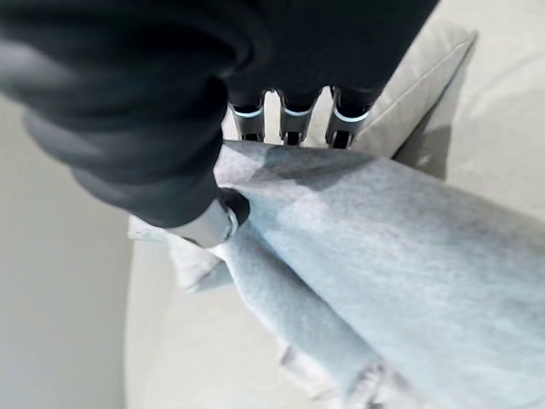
**Question:** How far into the scene is the spot at x=347, y=160, counting from the camera?
**Answer:** 5 inches

**Question:** How far back from the lens is the spot at x=315, y=292?
a) 6 inches
b) 3 inches
**Answer:** a

**Question:** Say which is more distant from the camera: the spot at x=475, y=215 or the spot at x=348, y=68.
a) the spot at x=348, y=68
b) the spot at x=475, y=215
**Answer:** b

**Question:** Depth estimate for the spot at x=402, y=290, please.
a) 3 inches
b) 5 inches
**Answer:** b

**Question:** What is the distance between the spot at x=244, y=146 and the spot at x=475, y=215, measured point to point?
a) 2 inches
b) 7 inches
c) 4 inches
d) 1 inch
**Answer:** c

